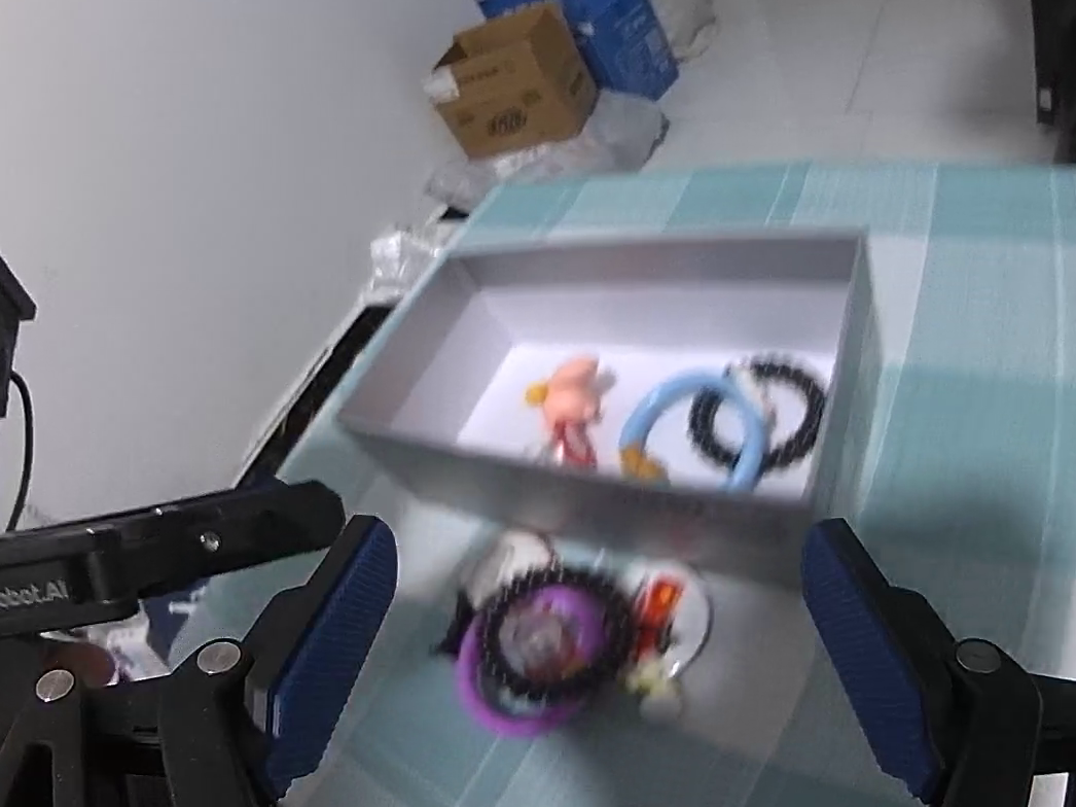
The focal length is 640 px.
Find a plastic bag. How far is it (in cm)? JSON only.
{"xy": [621, 134], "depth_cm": 115.3}
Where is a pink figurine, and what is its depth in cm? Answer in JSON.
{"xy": [570, 399], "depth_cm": 24.9}
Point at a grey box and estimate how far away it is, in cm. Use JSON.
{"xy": [438, 409], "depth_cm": 27.5}
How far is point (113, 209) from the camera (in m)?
0.741
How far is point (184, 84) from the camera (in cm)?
79.2
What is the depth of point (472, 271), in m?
0.280
